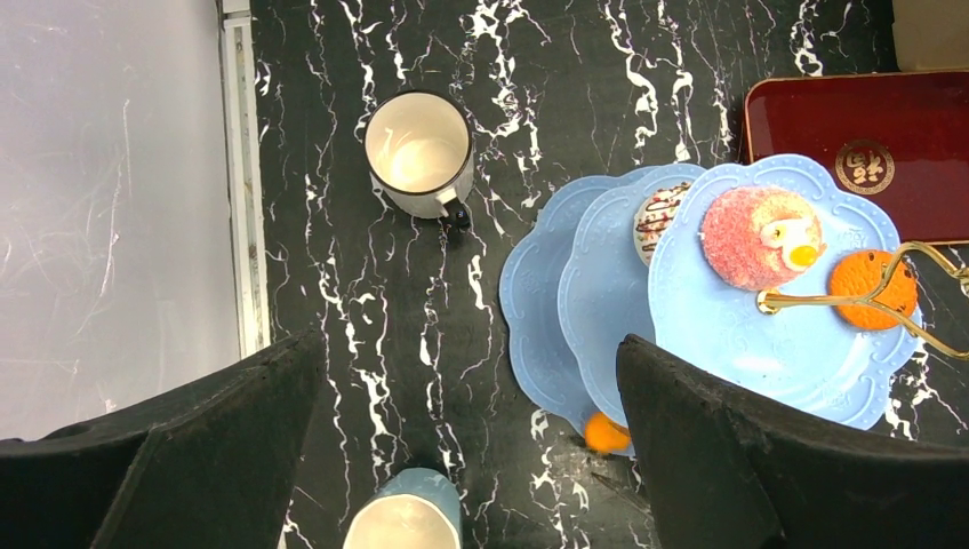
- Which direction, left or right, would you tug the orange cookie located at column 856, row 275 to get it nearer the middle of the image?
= left
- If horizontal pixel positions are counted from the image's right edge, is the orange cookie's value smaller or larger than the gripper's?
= smaller
